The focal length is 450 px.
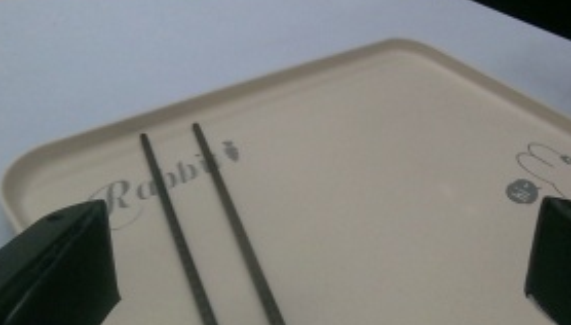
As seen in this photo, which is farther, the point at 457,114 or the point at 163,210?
the point at 457,114

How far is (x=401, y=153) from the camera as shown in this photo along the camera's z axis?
30.5 centimetres

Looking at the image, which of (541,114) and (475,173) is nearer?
(475,173)

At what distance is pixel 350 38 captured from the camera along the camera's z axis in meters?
0.44

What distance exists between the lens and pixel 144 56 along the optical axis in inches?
13.83

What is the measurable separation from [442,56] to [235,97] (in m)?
0.21

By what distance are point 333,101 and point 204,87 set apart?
3.83 inches

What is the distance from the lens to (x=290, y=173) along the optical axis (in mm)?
269

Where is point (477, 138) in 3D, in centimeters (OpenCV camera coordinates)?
(14.3, -1.7, 33.6)

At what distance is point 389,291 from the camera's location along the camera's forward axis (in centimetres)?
21.5

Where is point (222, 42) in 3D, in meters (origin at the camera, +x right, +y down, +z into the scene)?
(-0.055, -0.104, 0.394)

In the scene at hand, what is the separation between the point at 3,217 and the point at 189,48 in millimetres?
211

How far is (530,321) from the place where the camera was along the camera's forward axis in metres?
0.22

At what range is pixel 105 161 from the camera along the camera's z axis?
0.25 meters

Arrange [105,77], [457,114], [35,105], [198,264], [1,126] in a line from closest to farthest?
[198,264], [1,126], [35,105], [105,77], [457,114]

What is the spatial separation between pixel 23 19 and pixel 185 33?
13.1 cm

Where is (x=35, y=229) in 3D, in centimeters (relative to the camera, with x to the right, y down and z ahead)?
(-4.4, 1.2, 7.6)

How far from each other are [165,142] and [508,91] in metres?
0.29

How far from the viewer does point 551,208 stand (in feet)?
0.28

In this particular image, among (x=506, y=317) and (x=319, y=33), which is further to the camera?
(x=319, y=33)

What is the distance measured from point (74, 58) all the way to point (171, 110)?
0.343 feet

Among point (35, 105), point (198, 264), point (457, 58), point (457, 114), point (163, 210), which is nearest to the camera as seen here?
point (198, 264)

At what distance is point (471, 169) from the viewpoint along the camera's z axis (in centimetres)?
30.5
